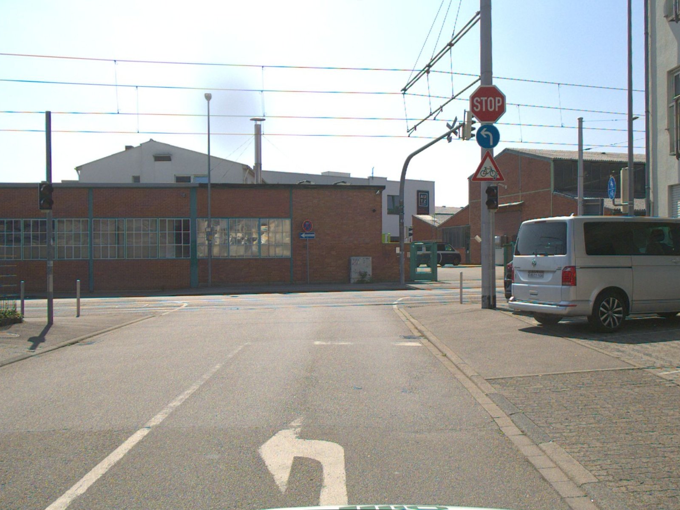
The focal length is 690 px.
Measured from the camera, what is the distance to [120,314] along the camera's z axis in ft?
63.2

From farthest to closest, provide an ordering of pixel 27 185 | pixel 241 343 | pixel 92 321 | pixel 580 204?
pixel 580 204 > pixel 27 185 > pixel 92 321 > pixel 241 343

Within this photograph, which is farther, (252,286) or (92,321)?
(252,286)

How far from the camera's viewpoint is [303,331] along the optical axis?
45.4ft

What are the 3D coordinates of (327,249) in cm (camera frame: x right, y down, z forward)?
(-66, -27, 3701)

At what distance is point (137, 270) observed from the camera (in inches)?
1394

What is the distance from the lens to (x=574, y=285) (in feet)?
37.4

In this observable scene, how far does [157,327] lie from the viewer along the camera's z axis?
49.5ft

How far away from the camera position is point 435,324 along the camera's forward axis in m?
14.5

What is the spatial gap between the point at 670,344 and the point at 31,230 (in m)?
32.4

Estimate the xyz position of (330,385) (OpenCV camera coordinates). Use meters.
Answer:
(-0.11, 1.46, 8.04)

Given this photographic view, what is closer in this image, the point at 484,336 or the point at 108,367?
the point at 108,367

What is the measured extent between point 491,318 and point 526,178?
38.7 m

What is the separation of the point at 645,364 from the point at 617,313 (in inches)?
134

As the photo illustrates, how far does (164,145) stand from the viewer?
169ft

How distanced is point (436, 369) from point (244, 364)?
2.65m

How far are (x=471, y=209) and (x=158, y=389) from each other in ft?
176

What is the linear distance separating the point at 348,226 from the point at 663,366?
2932 centimetres

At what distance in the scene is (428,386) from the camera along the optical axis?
26.0ft

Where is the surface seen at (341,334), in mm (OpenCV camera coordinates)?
(33, 1471, 13305)

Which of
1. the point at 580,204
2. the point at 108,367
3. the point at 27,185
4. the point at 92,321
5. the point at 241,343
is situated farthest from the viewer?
the point at 580,204

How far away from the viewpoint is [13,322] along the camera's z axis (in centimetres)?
1464

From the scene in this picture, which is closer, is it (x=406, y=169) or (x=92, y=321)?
(x=92, y=321)
